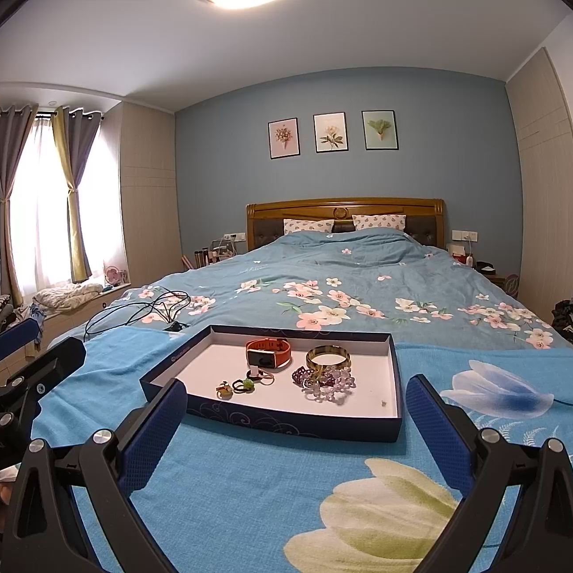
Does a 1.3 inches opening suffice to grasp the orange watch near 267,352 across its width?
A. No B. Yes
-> A
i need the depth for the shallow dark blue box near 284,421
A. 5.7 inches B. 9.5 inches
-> B
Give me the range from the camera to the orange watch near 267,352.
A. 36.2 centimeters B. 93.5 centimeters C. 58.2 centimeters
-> A
